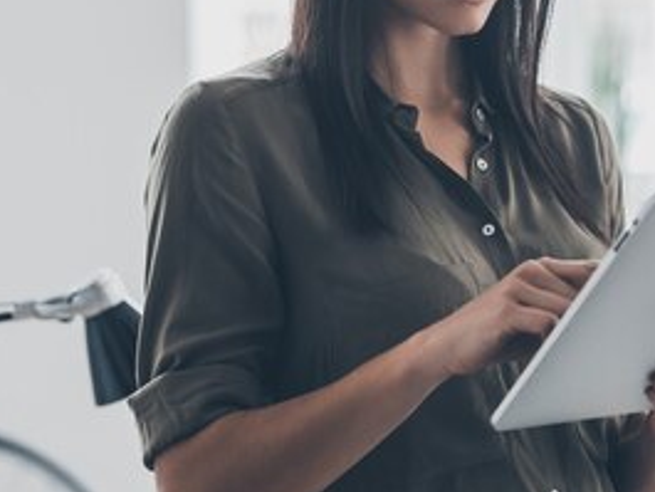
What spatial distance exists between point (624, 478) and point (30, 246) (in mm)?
2175

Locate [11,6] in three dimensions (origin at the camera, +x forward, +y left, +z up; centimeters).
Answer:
(373, 54, 41)

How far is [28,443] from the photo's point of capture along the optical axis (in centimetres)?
382

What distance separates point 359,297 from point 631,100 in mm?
3014

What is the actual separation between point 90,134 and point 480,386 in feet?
7.53

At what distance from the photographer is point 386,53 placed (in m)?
1.68

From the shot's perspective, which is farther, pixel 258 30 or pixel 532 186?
pixel 258 30

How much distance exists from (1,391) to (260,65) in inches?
87.9

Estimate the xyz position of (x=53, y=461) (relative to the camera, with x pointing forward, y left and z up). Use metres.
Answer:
(3.82, 0.48, -0.37)

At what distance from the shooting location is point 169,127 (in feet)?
5.19

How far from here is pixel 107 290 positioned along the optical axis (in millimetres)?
1925

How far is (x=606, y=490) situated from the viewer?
5.47 ft

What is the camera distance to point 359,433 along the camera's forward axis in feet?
4.86

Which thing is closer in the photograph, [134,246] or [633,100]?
[134,246]

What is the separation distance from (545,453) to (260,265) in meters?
0.26

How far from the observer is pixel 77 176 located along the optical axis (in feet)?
12.4

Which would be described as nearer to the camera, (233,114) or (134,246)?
(233,114)

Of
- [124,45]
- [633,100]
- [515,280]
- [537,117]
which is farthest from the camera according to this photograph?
[633,100]

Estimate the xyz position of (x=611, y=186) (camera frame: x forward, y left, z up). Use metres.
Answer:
(1.80, -0.23, 0.05)

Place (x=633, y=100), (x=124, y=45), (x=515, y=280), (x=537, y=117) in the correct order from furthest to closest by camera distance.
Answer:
(x=633, y=100)
(x=124, y=45)
(x=537, y=117)
(x=515, y=280)

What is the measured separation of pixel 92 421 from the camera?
3.84 meters

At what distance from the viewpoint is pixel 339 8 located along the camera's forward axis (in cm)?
163

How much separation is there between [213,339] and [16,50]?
228cm
